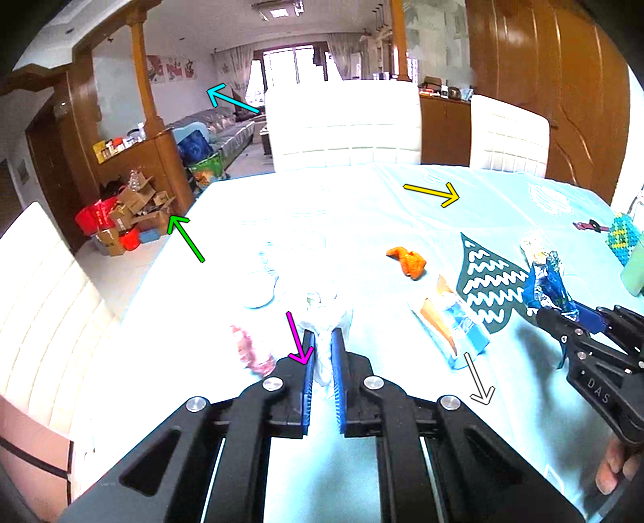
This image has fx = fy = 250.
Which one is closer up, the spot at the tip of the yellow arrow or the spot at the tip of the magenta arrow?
spot at the tip of the magenta arrow

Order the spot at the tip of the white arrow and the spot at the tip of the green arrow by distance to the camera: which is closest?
spot at the tip of the white arrow

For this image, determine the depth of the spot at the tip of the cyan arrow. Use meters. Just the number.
3.707

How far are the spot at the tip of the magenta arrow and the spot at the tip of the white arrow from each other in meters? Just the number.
0.168

